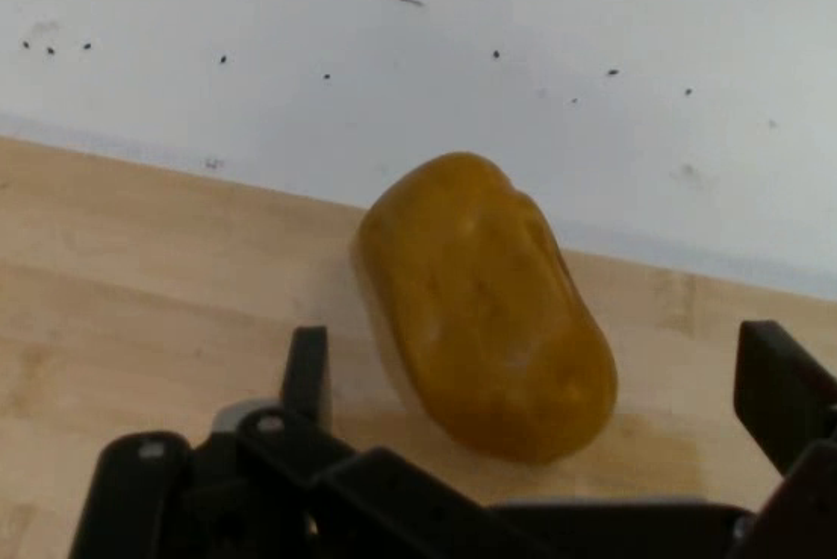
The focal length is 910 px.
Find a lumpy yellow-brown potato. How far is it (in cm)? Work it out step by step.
Pixel: (506, 358)
Edge pixels: (413, 171), (556, 457)
Span in pixels = sqrt((556 - 413)^2 + (457 - 171)^2) = 320 px
True span: about 9.1 cm
Distance = focal length * true span / span in pixels = 910 * 9.1 / 320 = 25.9 cm
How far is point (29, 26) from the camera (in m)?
0.386
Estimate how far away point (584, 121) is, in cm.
35.0
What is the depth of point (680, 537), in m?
0.104
